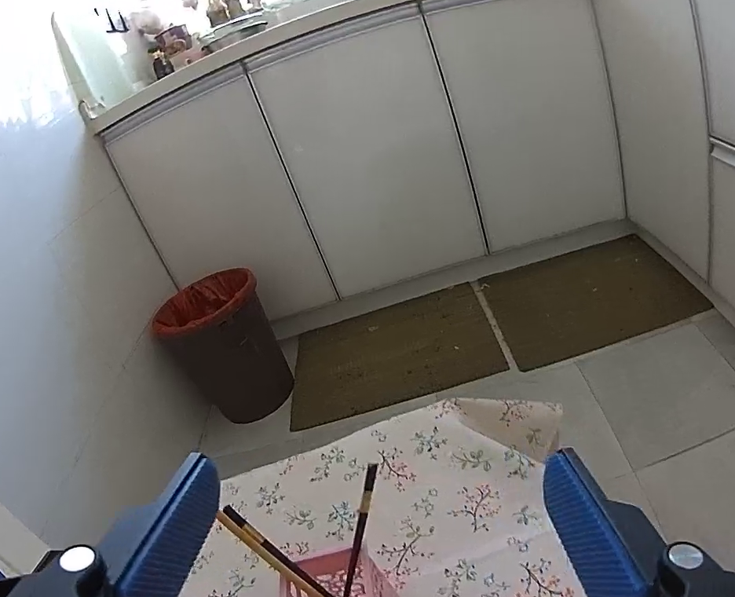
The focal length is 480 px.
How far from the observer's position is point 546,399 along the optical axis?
2.861 feet

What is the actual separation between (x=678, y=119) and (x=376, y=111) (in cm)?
64.6

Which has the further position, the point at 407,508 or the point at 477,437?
the point at 477,437

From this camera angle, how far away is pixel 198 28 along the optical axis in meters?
1.40

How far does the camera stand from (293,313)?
130.2 cm

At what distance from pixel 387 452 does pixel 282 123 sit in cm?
79.0

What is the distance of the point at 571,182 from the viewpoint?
112.3cm

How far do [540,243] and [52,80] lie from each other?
1.28m

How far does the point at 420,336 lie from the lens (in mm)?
1174

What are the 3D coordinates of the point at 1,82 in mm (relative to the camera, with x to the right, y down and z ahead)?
(-722, -440, 682)

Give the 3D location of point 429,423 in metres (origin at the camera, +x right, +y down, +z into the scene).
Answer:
(0.072, 0.146, 0.554)

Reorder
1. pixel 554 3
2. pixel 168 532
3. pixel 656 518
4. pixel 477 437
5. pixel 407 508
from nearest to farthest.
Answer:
pixel 168 532, pixel 407 508, pixel 477 437, pixel 656 518, pixel 554 3

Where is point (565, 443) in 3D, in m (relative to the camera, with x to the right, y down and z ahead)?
(0.346, 0.249, 0.770)

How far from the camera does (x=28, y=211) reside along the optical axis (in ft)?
2.42

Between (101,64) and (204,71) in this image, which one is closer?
(204,71)

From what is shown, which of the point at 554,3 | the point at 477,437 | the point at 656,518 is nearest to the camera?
the point at 477,437

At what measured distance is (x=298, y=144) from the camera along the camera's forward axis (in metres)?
1.06

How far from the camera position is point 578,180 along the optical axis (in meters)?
1.12

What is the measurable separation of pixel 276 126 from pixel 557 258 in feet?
2.63

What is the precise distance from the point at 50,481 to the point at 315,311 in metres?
0.83

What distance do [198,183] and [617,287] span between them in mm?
1042

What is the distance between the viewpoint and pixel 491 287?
124.8 cm

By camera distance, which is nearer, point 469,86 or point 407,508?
point 407,508
